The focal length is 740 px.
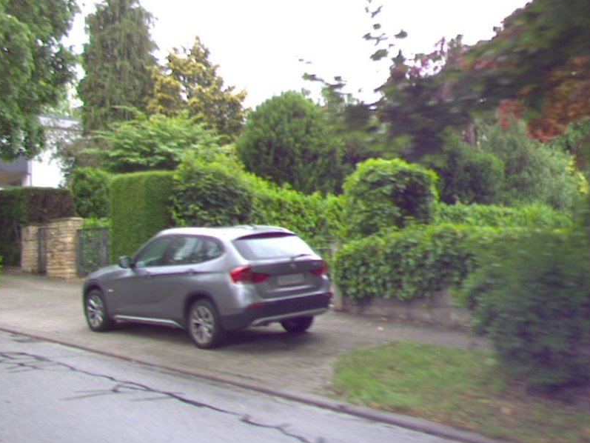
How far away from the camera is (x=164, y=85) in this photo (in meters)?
41.7

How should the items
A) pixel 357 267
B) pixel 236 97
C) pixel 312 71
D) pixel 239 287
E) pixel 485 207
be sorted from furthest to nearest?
pixel 236 97
pixel 485 207
pixel 357 267
pixel 239 287
pixel 312 71

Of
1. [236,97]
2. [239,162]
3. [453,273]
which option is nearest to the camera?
[453,273]

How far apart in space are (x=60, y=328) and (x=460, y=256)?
6.32m

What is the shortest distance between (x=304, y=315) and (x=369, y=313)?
270 centimetres

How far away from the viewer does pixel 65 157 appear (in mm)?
43114

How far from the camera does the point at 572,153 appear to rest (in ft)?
30.1

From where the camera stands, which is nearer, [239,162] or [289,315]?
[289,315]

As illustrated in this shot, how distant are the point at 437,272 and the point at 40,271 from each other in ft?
51.0

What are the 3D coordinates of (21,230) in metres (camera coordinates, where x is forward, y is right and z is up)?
(23.97, -8.10, -0.25)

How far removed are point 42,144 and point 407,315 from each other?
697 inches

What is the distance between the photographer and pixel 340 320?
38.9 feet

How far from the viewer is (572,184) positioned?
28007 mm

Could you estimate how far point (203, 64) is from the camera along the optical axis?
145 feet

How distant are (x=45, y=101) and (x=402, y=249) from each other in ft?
55.3

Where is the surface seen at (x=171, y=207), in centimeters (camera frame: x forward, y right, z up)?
(1737, -272, 33)

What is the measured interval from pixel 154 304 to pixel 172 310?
0.44 m

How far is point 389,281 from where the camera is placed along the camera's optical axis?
12.0 metres

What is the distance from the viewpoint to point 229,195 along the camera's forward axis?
57.2 feet

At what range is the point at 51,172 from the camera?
166ft

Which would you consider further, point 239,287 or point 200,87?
point 200,87

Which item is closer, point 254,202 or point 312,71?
point 312,71

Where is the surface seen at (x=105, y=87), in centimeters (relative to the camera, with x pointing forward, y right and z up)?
(4401, -1052, 740)
